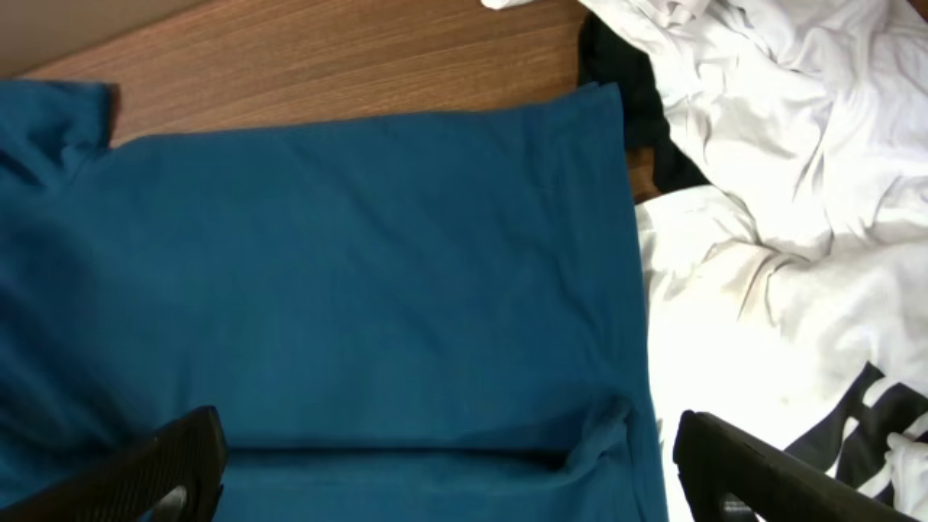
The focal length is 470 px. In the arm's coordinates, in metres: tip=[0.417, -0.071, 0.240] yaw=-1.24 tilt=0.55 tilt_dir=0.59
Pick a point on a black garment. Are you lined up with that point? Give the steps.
Black garment: at (614, 63)
Going straight down, the gripper lands at: (513, 344)
Error right in the picture ≈ 0.071 m
Error up in the picture ≈ 0.195 m
Picture right, in the arm's axes = (cos(yaw), sin(yaw)) = (cos(-1.24), sin(-1.24)) = (0.325, -0.946)
Picture up, in the arm's axes = (-sin(yaw), cos(yaw)) = (0.946, 0.325)
Move = error right × picture right + error up × picture up = 0.071 × (0.325, -0.946) + 0.195 × (0.946, 0.325) = (0.208, -0.004) m
Target = tip + move = (0.417, -0.071) + (0.208, -0.004) = (0.625, -0.075) m
Distance to move = √(0.208² + (-0.004)²) = 0.208 m
Lined up (within 0.02 m)? 0.208 ≥ 0.02, so no
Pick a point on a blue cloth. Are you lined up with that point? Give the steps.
Blue cloth: at (355, 280)
Going straight down, the gripper lands at: (513, 344)
Error right in the picture ≈ -0.122 m
Error up in the picture ≈ 0.046 m
Picture right, in the arm's axes = (cos(yaw), sin(yaw)) = (cos(-1.24), sin(-1.24)) = (0.325, -0.946)
Picture up, in the arm's axes = (-sin(yaw), cos(yaw)) = (0.946, 0.325)
Move = error right × picture right + error up × picture up = -0.122 × (0.325, -0.946) + 0.046 × (0.946, 0.325) = (0.004, 0.130) m
Target = tip + move = (0.417, -0.071) + (0.004, 0.130) = (0.421, 0.059) m
Distance to move = √(0.004² + 0.130²) = 0.130 m
Lined up (within 0.02 m)? 0.130 ≥ 0.02, so no
